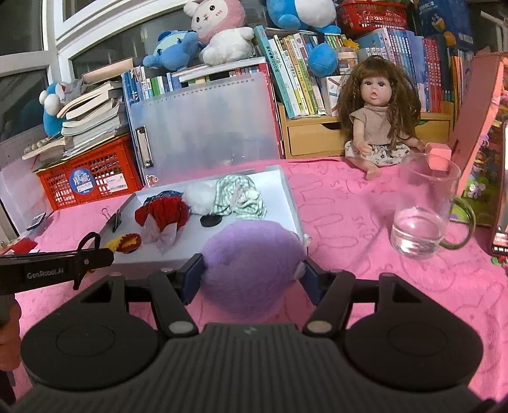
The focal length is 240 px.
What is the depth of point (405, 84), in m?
0.36
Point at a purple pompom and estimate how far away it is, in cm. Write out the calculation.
Location: (251, 264)
Edge pixels: (206, 270), (302, 272)
Size in pixels = sqrt((302 - 206)^2 + (272 - 270)^2) = 96 px
Actual size: about 5.2 cm
Depth = focal length * actual size / size in pixels = 240 * 5.2 / 96 = 13.0 cm
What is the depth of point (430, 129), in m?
0.47
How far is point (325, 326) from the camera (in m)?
0.06
